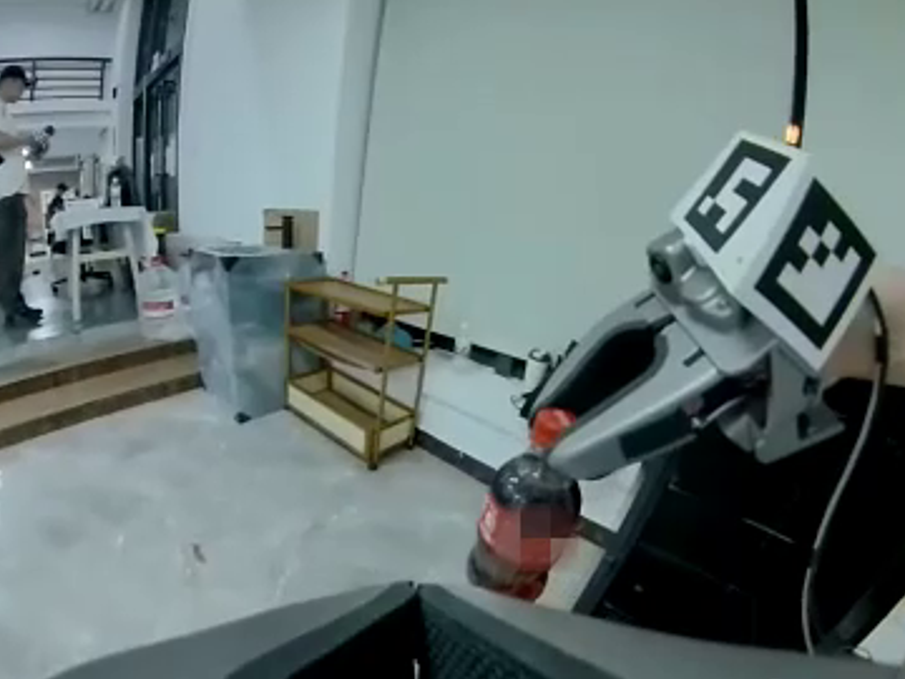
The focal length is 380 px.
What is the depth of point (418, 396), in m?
1.742
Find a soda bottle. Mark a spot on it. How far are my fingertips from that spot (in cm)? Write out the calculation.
Where the fingertips would meet: pixel (441, 571), depth ≈ 11.0 cm
Soda bottle: pixel (534, 506), depth ≈ 21.0 cm
Forward = object depth − fingertip depth = 21.0 − 11.0 = 10.0 cm
Right of the fingertips ≈ 6.0 cm
Down from the fingertips ≈ 1.0 cm
Straight-line distance = √(forward² + right² + down²) = √(10.0² + 6.0² + 1.0²) = 11.7 cm
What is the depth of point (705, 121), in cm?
87.9
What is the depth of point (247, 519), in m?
1.303
